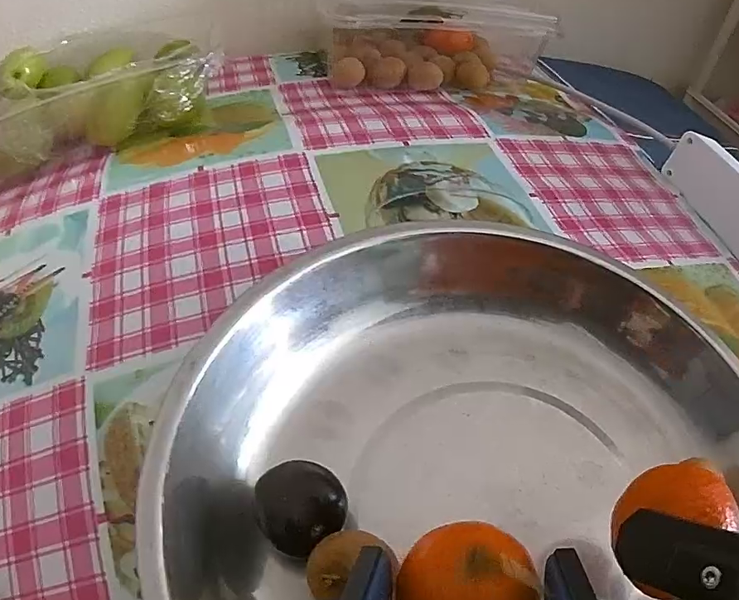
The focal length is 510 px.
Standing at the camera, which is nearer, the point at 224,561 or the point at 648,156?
the point at 224,561

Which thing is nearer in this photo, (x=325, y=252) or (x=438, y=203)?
(x=325, y=252)

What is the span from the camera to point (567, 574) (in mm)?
88

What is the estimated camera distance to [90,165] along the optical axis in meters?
0.287

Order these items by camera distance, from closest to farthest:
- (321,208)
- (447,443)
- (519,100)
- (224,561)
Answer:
(224,561), (447,443), (321,208), (519,100)

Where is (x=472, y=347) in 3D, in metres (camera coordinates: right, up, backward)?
(0.042, -0.019, -0.204)

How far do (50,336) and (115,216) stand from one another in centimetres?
8.0

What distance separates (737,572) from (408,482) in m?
0.113

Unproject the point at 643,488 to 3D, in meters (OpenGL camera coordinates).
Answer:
(0.076, -0.050, -0.119)

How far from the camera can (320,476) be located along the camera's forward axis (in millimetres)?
143

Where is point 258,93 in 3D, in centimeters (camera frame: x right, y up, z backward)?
(-8.9, 16.2, -36.4)

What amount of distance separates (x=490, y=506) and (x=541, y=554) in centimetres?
2.4

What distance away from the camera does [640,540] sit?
10.3 centimetres

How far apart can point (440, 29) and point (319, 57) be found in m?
0.135

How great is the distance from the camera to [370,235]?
0.646ft

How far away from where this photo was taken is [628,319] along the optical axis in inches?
7.88

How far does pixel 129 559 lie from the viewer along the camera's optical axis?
14.0 cm

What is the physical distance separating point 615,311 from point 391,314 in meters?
0.097

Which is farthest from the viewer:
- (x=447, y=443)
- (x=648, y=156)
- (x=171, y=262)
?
(x=648, y=156)

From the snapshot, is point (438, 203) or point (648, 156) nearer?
point (438, 203)

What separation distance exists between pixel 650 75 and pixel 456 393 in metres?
0.566

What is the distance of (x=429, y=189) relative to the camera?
0.281m

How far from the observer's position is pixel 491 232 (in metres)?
0.207
